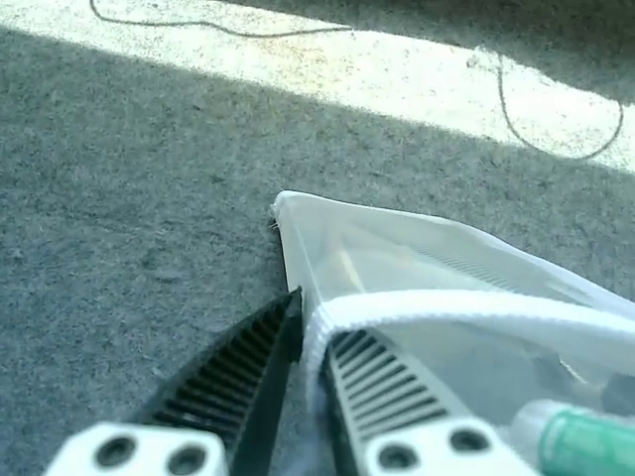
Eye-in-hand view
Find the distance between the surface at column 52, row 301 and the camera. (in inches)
11.3
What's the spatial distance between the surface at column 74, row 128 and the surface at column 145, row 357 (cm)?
16.6
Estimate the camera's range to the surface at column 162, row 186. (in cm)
30.8
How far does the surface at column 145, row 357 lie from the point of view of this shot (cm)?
28.3
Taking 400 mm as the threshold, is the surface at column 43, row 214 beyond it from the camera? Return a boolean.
false
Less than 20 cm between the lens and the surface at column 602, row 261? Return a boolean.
false
